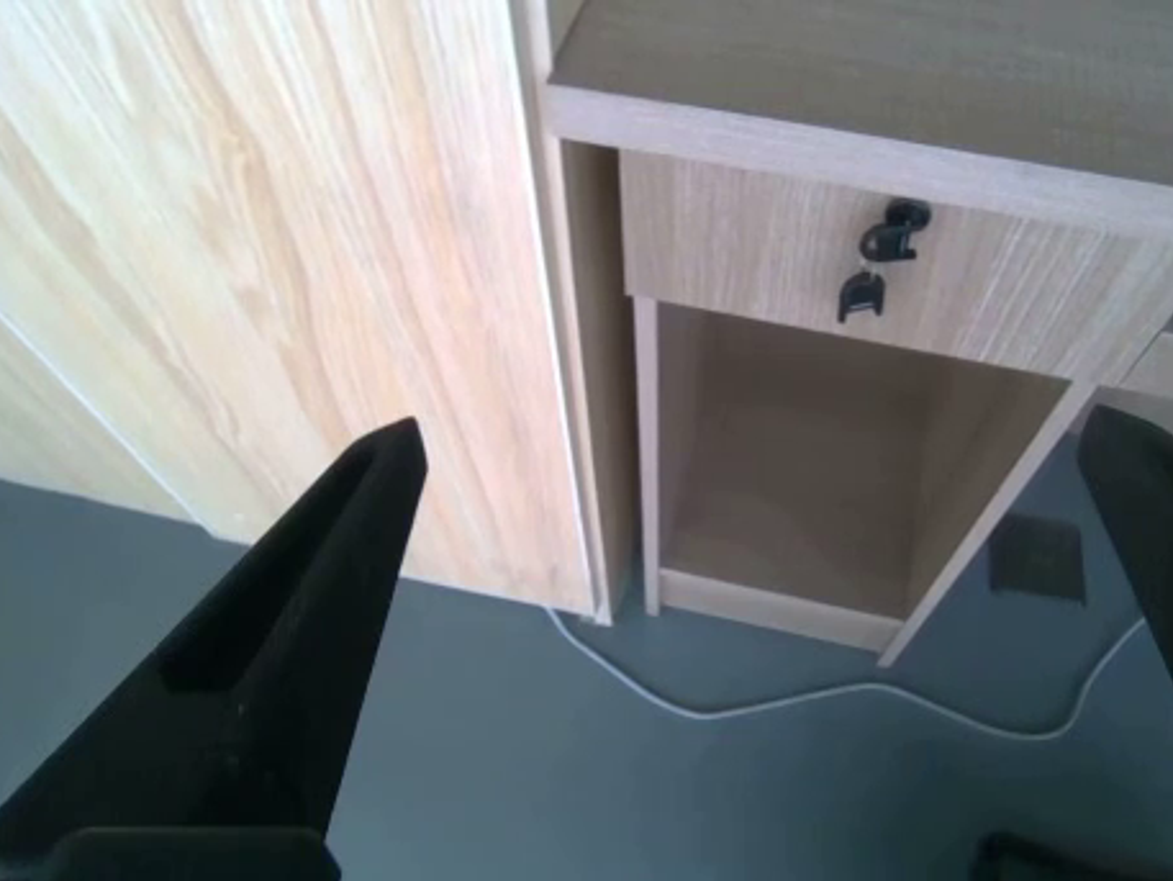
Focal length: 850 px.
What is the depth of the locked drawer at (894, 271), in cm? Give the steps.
True size ≈ 27.5 cm
Edge pixels: (626, 224), (1165, 319)
Size in pixels = √((1165 - 626)² + (319 - 224)²) = 547 px
Depth = focal length × true size / size in pixels = 850 × 27.5 / 547 = 42.7 cm
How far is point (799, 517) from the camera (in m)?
0.902
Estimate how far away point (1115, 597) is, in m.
1.012
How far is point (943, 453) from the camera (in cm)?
82.3
